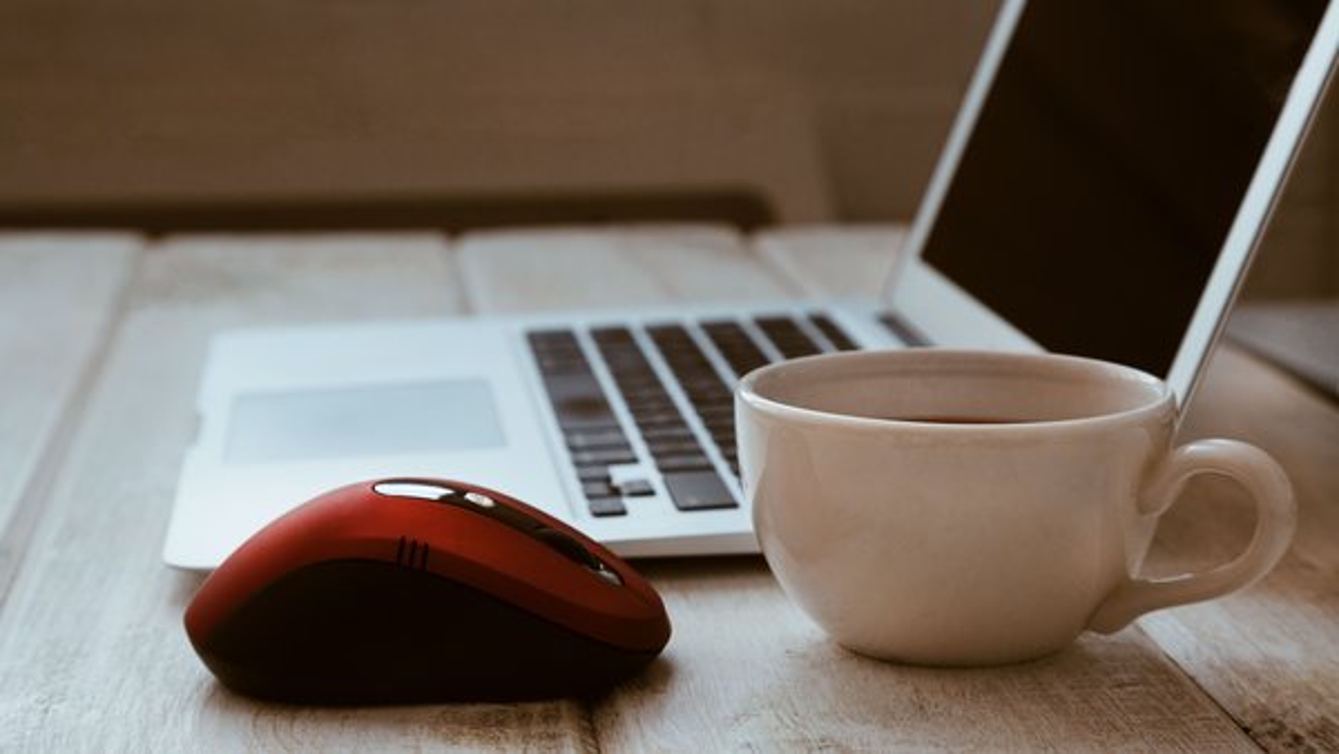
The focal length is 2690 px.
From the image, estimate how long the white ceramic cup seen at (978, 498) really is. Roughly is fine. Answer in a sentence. It's about 12 centimetres long.
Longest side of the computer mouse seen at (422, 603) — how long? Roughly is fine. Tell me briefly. Approximately 10 centimetres.
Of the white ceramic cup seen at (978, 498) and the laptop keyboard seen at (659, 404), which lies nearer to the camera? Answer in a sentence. The white ceramic cup is nearer the lens.
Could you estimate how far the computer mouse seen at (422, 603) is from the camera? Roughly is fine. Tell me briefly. Roughly 59 centimetres from the viewpoint.
